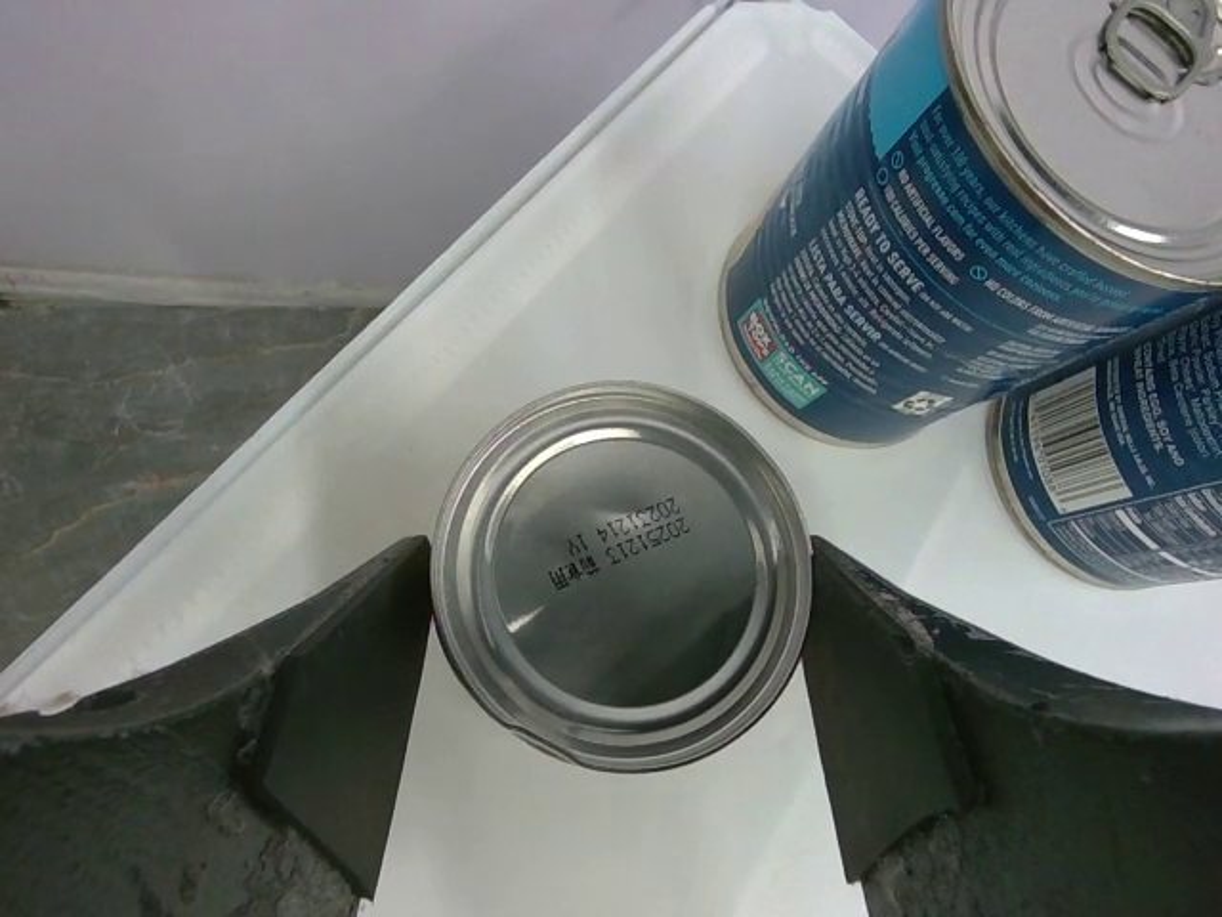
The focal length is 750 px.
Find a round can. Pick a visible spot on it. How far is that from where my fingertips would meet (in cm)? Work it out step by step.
Where the fingertips would meet: pixel (611, 553), depth ≈ 14.9 cm
Round can: pixel (621, 553), depth ≈ 12.9 cm
Ahead = object depth - fingertip depth = 12.9 - 14.9 = -2.0 cm
Right of the fingertips ≈ 0.2 cm
Down from the fingertips ≈ -0.3 cm
Total distance = √(ahead² + right² + down²) = √((-2.0)² + 0.2² + (-0.3)²) = 2.0 cm
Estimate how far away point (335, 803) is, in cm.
9.7
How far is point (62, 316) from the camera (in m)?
0.457
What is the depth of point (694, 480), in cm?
13.3
